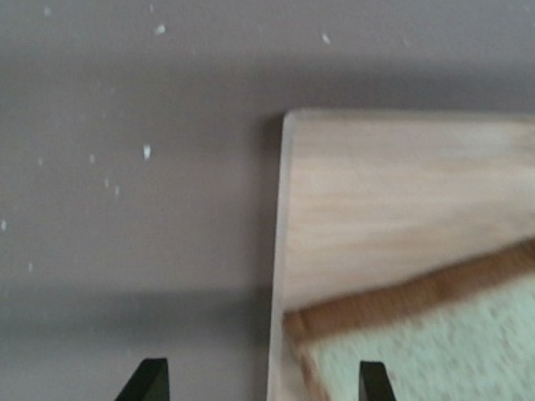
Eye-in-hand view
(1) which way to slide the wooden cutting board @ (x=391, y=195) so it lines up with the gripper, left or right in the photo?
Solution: Left
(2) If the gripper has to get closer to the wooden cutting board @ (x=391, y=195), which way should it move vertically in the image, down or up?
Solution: Up
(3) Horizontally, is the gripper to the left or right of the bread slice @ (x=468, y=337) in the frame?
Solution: Left
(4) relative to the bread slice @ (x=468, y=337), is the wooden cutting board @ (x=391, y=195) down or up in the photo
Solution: Up
